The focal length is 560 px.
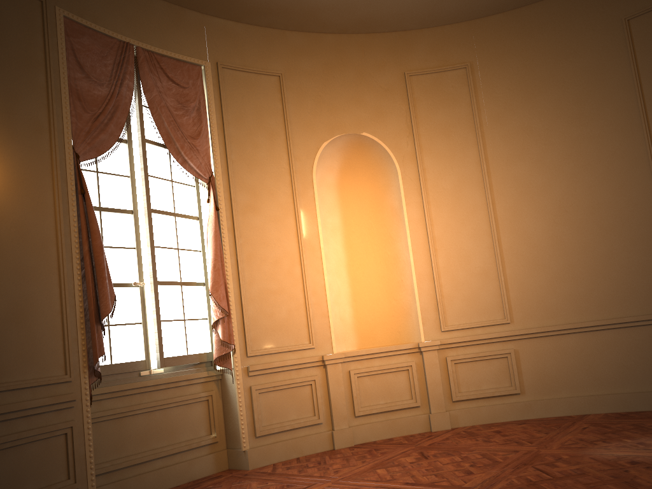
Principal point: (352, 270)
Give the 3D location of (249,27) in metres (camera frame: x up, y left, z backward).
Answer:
(2.45, 1.04, -5.69)

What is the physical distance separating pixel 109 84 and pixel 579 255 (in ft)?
15.0

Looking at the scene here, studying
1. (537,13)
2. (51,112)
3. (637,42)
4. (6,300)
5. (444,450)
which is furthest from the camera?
(537,13)

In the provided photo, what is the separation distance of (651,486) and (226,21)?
5248 millimetres

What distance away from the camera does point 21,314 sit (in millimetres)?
3605

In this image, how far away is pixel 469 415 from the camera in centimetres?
568

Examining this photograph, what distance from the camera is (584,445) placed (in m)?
4.28

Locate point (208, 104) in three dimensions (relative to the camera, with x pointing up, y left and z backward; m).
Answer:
(1.55, 1.34, -5.28)

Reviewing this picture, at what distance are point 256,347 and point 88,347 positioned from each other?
1.48 meters

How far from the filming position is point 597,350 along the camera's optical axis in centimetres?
553

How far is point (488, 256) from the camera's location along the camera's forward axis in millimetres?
5868

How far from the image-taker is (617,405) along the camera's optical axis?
17.7 feet

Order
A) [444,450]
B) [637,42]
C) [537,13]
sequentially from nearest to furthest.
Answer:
[444,450] < [637,42] < [537,13]

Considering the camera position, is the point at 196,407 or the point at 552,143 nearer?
the point at 196,407

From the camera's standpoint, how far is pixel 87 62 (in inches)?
174

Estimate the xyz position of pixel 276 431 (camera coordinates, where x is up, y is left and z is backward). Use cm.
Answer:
(-145, 68, -511)

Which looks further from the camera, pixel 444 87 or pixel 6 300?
pixel 444 87

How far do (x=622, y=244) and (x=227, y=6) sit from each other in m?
4.42

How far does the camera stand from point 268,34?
5783 millimetres

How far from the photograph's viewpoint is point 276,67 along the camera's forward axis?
576 centimetres

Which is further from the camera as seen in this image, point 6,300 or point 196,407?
point 196,407

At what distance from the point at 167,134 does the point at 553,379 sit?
4.34 metres

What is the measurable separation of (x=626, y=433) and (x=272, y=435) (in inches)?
117
